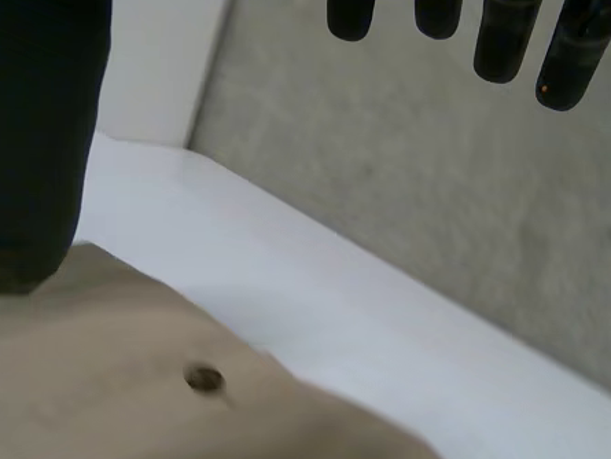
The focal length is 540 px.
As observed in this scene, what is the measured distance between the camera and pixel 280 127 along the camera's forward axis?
83.0 cm

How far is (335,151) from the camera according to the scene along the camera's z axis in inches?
30.15

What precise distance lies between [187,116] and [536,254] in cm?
61.3

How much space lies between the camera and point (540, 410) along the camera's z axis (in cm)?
44.9

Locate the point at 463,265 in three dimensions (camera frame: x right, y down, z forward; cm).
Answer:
(19.2, 4.4, 64.8)

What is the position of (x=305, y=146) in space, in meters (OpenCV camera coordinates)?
(0.001, -0.122, 0.801)

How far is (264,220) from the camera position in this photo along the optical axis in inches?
27.38

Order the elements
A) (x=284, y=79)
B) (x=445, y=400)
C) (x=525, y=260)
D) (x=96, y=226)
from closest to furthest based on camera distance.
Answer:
(x=445, y=400) → (x=96, y=226) → (x=525, y=260) → (x=284, y=79)

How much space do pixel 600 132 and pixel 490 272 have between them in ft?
0.635

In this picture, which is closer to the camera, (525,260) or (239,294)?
(239,294)

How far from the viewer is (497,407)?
1.400ft

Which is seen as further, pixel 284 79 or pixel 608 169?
pixel 284 79

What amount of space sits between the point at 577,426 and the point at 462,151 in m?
0.333

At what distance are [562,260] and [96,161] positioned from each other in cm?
57.0

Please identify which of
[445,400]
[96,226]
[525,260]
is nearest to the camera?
[445,400]

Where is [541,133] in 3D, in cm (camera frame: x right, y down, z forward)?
(26.2, -10.6, 58.7)

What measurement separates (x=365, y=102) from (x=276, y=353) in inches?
17.39

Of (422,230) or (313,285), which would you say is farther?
(422,230)

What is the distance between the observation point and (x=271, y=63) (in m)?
0.840

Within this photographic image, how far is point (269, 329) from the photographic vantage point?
1.386 ft

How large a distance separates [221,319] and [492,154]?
384mm

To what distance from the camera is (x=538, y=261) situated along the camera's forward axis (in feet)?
1.940

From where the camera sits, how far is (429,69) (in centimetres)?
67.2
